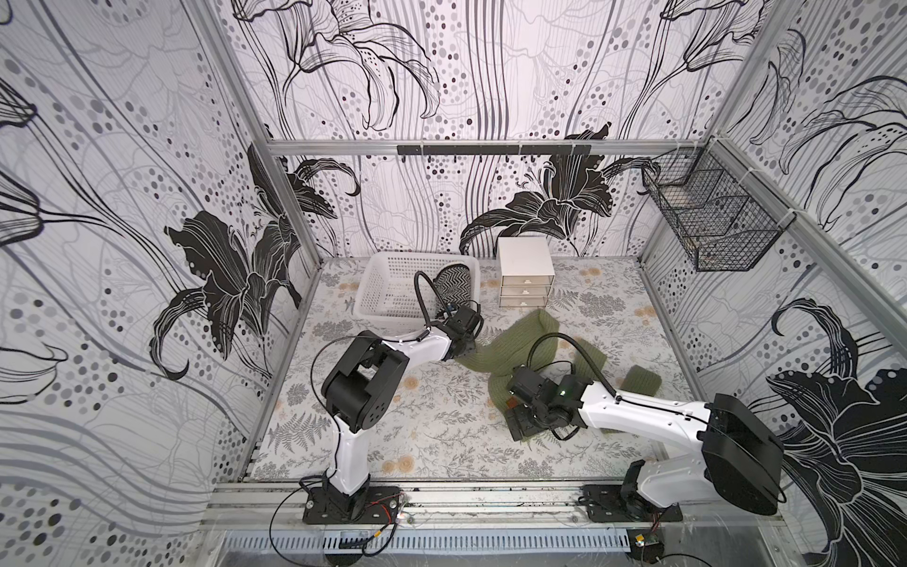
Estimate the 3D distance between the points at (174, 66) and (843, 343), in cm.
133.3
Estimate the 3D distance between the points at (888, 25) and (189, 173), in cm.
125.2
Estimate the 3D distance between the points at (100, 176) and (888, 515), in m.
1.333
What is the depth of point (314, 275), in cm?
125.7
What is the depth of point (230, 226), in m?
0.821
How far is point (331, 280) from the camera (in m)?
1.177
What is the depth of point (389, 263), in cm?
112.8
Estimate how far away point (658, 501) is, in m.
0.611
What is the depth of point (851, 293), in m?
0.576
